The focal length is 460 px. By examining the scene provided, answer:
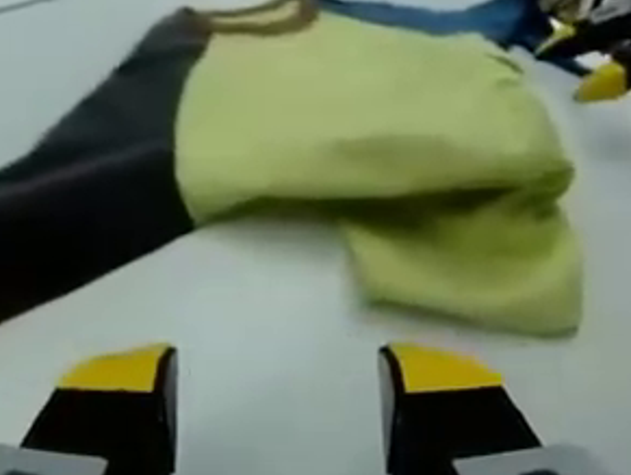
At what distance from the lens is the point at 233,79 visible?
0.266 metres

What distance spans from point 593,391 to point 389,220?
0.134m

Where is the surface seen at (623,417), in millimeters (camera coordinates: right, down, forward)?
(149, 94, 175)

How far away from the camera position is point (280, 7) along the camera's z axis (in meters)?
0.363

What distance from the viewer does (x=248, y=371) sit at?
160mm

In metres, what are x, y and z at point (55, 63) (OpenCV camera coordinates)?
(-0.171, -0.109, 0.252)

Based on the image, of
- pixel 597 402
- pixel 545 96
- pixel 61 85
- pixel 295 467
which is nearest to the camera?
pixel 295 467

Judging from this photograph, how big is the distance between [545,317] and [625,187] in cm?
18.8

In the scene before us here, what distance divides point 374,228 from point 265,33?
197mm

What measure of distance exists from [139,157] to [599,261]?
26.3 cm

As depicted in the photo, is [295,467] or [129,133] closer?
[295,467]

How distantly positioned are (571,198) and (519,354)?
0.141m

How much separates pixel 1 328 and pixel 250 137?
14.5 cm

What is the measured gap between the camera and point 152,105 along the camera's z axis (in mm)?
231

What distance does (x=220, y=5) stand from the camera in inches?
13.84

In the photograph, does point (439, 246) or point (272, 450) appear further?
point (439, 246)

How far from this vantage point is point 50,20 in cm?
28.8

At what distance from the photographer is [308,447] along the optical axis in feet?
0.480

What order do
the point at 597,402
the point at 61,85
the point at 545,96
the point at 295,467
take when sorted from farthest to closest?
1. the point at 545,96
2. the point at 61,85
3. the point at 597,402
4. the point at 295,467

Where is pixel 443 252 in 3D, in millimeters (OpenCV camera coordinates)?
(58, 8, 205)

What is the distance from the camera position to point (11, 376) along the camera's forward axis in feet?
0.434

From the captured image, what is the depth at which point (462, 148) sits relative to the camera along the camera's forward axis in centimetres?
20.0

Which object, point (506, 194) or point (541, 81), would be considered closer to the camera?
point (506, 194)
